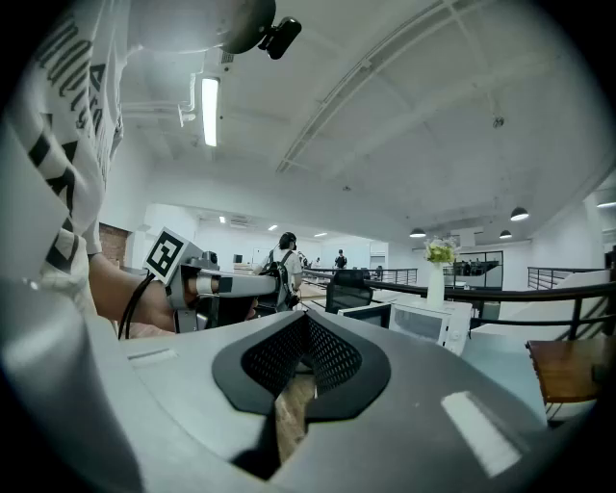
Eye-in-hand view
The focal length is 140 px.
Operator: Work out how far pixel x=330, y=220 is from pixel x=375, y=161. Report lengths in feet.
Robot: It's about 6.3 feet.
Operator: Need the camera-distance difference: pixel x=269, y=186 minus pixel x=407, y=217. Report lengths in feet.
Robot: Roughly -4.8 feet.
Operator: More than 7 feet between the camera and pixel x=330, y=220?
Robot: yes
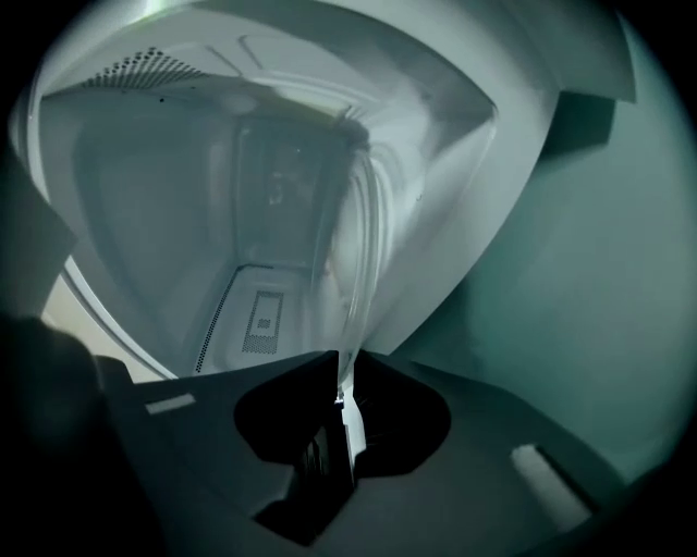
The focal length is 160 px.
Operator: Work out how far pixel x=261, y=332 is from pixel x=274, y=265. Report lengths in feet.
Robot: It's about 0.5 feet.
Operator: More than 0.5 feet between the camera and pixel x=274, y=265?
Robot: yes
